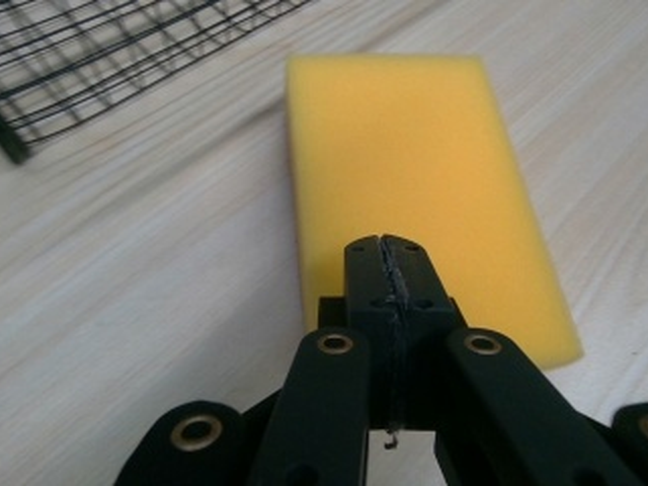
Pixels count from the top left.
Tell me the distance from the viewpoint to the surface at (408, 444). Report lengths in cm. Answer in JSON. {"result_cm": 12.3}
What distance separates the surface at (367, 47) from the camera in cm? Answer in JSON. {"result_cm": 19.1}
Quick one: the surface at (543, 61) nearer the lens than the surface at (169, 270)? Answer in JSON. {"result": false}
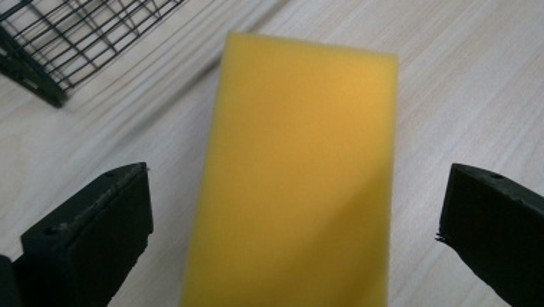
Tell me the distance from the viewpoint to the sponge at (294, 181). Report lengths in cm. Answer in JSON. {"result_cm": 11.3}
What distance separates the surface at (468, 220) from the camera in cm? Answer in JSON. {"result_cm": 7.9}
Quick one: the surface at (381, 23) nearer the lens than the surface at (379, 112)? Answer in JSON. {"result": false}
